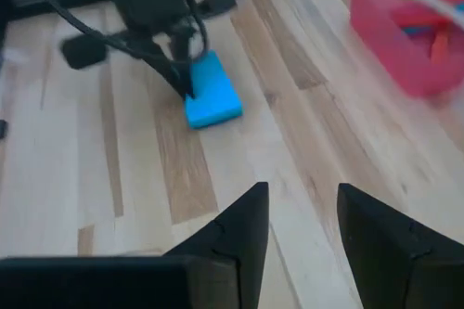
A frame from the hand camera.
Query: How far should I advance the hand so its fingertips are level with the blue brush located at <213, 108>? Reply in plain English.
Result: Only counting the approach direction, the blue brush located at <213, 108> is forward of the fingertip plane by 23.4 cm.
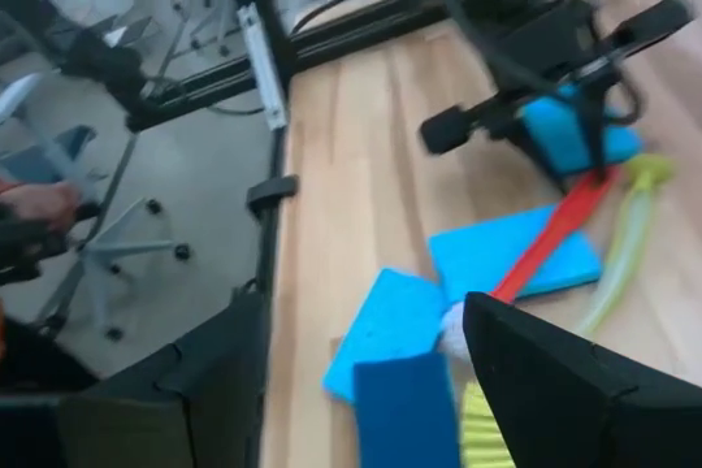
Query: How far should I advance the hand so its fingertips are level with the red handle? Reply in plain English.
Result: Only counting the approach direction, the red handle is forward of the fingertip plane by 19.3 cm.
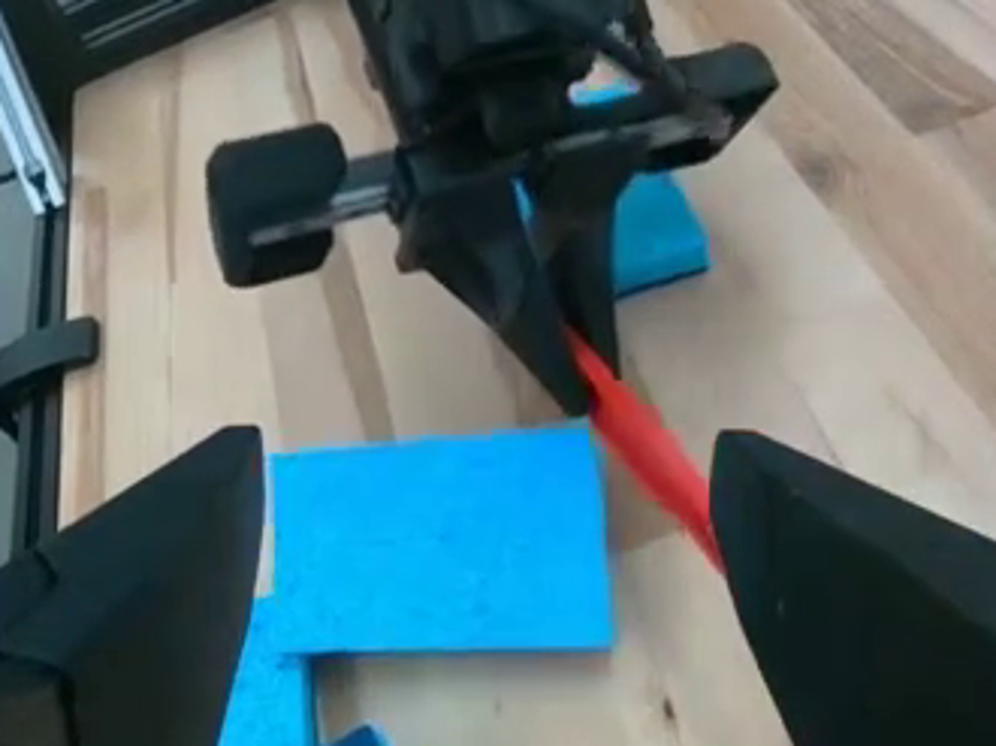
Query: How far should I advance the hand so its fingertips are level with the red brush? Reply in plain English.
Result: Only counting the approach direction, the red brush is forward of the fingertip plane by 16.4 cm.
